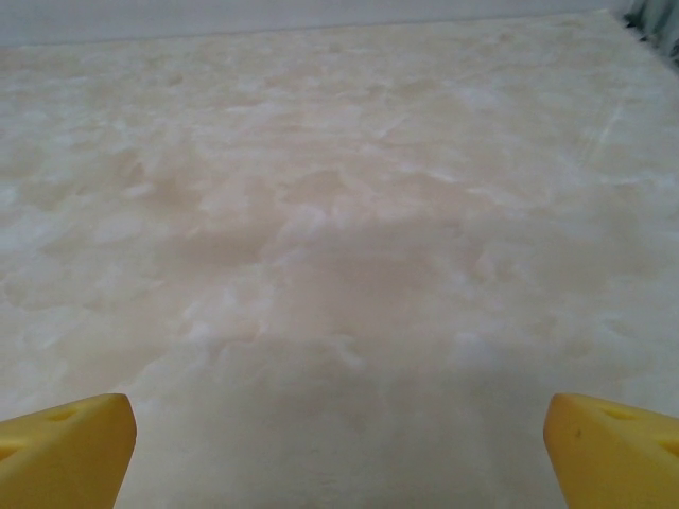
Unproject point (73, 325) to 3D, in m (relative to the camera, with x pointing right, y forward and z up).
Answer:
(-0.120, 0.186, -0.030)

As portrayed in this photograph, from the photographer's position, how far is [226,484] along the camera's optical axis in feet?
0.465

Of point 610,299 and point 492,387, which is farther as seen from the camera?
point 610,299

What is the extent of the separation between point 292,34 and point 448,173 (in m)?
0.228

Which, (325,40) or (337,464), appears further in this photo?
(325,40)

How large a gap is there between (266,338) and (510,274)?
0.374 ft

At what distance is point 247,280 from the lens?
197 mm

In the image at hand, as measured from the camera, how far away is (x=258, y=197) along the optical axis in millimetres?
235

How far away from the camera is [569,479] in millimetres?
87

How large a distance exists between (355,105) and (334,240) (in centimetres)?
12.7

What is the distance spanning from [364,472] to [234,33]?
0.387 metres

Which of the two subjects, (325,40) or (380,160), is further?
(325,40)

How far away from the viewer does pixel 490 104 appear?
0.284 meters

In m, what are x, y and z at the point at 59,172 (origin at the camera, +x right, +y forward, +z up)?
(-0.176, 0.259, 0.055)

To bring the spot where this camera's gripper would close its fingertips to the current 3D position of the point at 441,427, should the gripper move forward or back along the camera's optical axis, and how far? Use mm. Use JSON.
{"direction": "forward", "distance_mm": 57}

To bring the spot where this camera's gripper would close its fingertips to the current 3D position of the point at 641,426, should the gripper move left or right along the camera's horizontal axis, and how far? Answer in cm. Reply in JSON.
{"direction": "right", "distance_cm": 5.3}

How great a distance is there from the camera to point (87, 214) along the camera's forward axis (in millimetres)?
233

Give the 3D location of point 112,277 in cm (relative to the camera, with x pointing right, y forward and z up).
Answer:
(-11.1, 20.3, -0.9)

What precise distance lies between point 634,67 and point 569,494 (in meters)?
0.338

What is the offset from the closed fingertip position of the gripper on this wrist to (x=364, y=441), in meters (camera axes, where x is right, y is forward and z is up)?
(0.008, 0.055, -0.030)

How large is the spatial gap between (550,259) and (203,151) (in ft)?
0.691

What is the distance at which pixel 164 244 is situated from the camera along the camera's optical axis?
0.215 m

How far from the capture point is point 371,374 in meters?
0.165

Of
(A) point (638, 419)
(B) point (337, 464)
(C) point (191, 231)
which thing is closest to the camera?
(A) point (638, 419)

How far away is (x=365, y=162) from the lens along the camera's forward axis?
9.83 inches

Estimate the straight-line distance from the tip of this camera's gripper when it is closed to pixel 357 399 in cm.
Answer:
6.8

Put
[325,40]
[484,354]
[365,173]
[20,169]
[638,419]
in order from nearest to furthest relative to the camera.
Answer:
1. [638,419]
2. [484,354]
3. [365,173]
4. [20,169]
5. [325,40]
